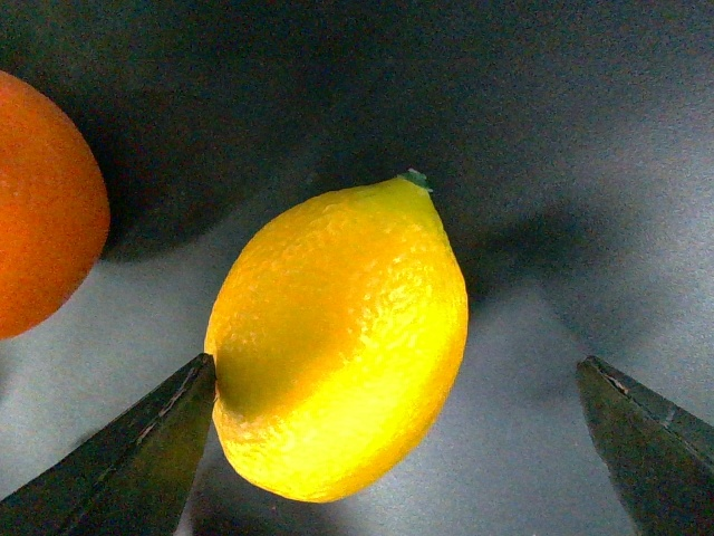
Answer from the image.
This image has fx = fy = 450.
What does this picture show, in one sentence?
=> A wrist camera view of a yellow lemon on a dark surface near two gripper fingers, with a round orange object partly in view on the left.
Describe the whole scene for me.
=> A yellow lemon lies on a dark grey surface, roughly between two dark gripper fingers that come in from the bottom corners. Part of a round orange fruit is visible at the left edge. The rest of the surface is mostly bare, with some soft shadows.
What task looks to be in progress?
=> Probably picking up the lemon
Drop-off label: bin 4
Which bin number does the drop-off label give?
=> Bin 4
Using depth, how far is the point at [445, 98] from the point at [216, 194] in cm?
=> Just about 8.8 centimeters.
How far is the lemon at [340, 334] from the orange at [45, 200] in cm?
=> 10.4 centimeters or so.
